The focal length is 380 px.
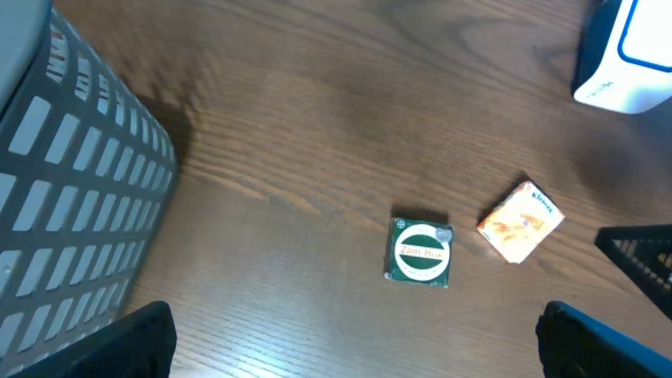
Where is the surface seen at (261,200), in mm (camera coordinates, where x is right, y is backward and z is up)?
(-79, -412, -12)

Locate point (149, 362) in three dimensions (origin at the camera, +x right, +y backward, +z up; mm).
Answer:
(-44, -90, -41)

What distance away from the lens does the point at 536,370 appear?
39.0cm

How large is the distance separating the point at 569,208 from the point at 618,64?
0.158 meters

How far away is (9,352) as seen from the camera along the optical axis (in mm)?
213

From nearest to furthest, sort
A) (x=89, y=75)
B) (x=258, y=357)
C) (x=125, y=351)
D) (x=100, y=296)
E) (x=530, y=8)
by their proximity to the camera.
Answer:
1. (x=125, y=351)
2. (x=89, y=75)
3. (x=100, y=296)
4. (x=258, y=357)
5. (x=530, y=8)

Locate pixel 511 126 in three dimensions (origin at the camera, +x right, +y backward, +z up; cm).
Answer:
(20.4, -42.9, 7.2)

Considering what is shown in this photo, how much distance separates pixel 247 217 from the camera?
1.342 feet

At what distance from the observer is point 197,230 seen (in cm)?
40.6

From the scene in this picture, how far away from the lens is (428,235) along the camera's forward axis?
38.4cm

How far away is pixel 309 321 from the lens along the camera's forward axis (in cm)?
39.4

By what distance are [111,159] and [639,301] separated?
52.6 centimetres

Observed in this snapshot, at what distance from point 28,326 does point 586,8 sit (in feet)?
2.029

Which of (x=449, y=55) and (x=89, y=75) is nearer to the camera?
(x=89, y=75)

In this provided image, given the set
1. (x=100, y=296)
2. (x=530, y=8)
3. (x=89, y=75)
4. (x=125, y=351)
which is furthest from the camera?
(x=530, y=8)

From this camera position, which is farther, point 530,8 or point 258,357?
point 530,8

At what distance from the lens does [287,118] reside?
0.426 m

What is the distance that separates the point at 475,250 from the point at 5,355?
0.386 metres

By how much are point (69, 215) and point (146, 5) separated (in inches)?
12.72

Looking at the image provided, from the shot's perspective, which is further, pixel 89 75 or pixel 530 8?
pixel 530 8

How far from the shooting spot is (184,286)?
398 mm

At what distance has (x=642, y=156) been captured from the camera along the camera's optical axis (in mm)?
427

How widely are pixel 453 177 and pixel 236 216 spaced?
0.791ft
